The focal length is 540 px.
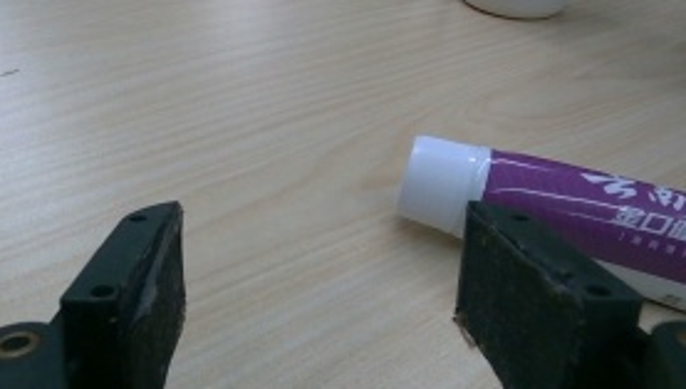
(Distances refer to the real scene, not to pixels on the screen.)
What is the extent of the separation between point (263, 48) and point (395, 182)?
12.3 centimetres

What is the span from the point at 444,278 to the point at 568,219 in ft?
0.129

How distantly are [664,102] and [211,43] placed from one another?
0.760ft

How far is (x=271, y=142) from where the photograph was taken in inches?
8.54

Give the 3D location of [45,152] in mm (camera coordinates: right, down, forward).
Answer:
(-114, -16, 193)

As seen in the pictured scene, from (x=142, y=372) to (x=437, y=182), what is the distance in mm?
113

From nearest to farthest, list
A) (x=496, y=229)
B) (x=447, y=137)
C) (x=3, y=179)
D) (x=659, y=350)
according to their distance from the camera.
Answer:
(x=659, y=350), (x=496, y=229), (x=3, y=179), (x=447, y=137)

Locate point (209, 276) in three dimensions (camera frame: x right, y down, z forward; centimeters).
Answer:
(-4.1, 2.5, 15.9)

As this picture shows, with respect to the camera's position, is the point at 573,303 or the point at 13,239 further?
the point at 13,239

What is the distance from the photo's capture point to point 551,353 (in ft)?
0.253

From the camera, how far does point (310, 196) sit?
0.194 meters

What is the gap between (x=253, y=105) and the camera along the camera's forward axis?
0.781 feet

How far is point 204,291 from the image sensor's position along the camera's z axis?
0.507ft

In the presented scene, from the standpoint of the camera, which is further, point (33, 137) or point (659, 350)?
point (33, 137)

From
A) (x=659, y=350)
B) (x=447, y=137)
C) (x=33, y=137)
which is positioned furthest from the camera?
(x=447, y=137)

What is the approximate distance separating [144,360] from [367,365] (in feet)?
0.268

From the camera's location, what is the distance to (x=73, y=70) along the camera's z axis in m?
0.244

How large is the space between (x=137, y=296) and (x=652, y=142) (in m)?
0.248

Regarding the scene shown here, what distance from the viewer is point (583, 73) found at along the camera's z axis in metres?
0.304

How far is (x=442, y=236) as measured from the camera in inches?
7.35

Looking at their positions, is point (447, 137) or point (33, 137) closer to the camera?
point (33, 137)

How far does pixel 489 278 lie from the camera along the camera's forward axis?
9.3 cm

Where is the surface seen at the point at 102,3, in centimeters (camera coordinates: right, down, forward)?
(-14.4, -11.4, 30.8)
